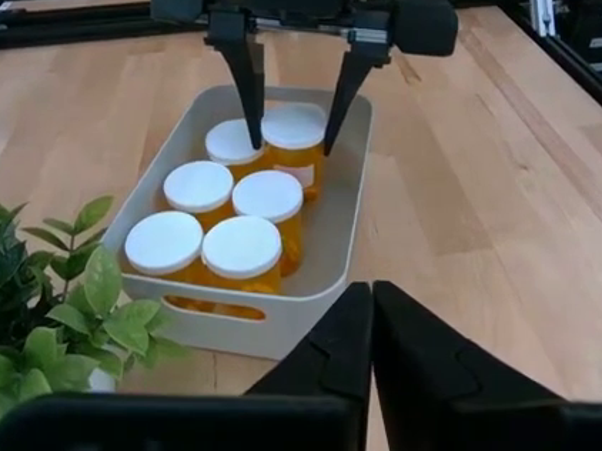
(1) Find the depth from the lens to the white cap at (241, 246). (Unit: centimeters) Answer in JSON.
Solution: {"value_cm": 25}
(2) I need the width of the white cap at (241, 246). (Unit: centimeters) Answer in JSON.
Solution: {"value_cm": 4}
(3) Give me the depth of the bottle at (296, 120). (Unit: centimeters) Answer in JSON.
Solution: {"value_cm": 32}
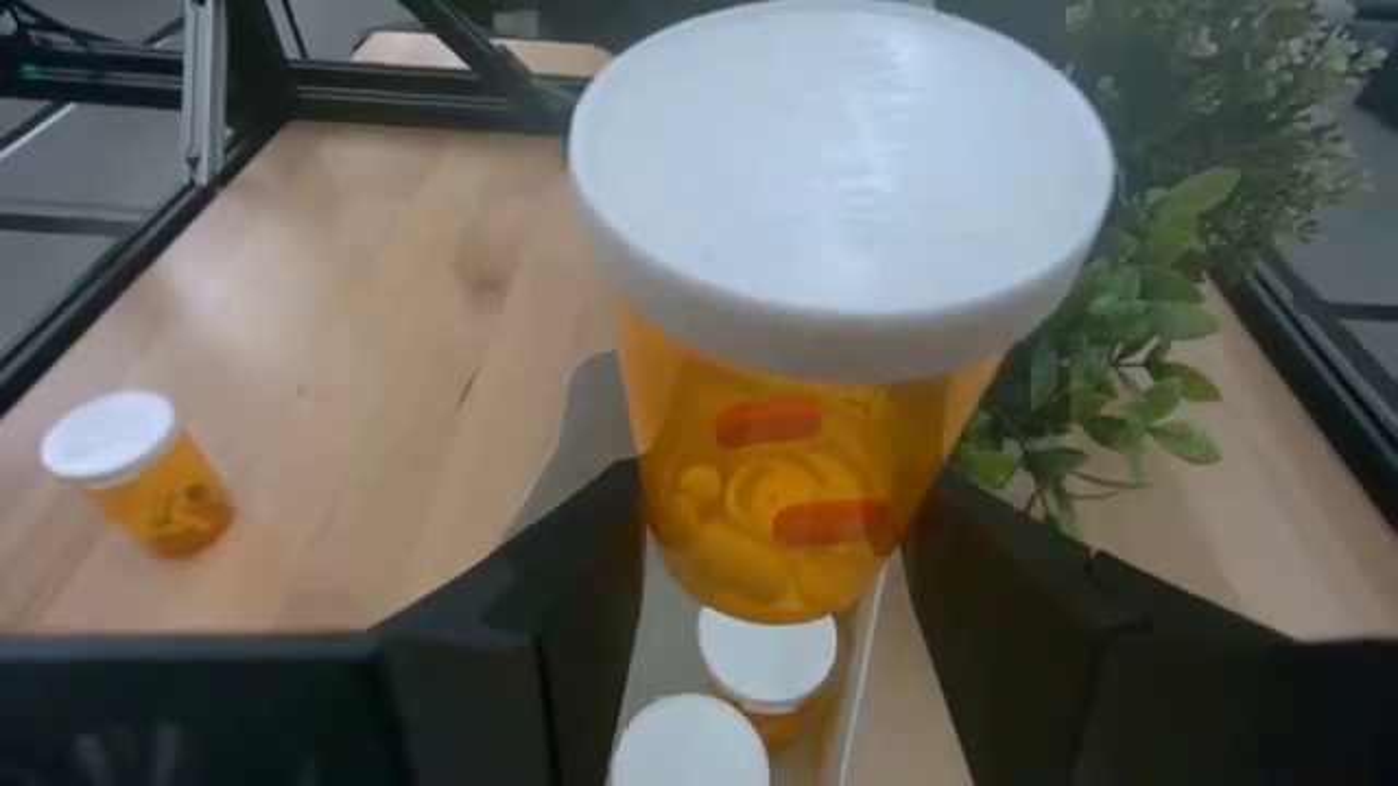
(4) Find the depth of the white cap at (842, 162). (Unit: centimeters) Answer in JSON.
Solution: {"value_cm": 6}
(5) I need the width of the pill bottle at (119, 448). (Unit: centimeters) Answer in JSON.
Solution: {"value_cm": 5}
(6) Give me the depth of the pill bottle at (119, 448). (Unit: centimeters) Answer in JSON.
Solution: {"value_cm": 28}
